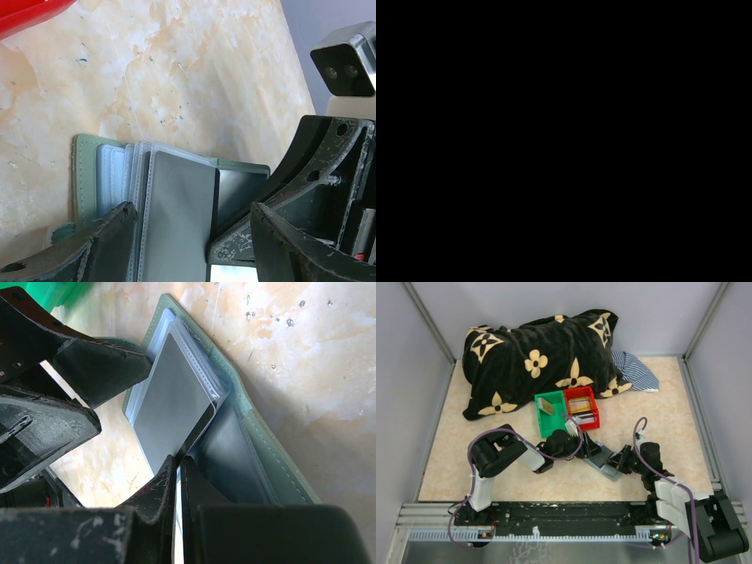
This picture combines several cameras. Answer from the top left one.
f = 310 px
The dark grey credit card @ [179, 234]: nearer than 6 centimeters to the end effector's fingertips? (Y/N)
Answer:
Y
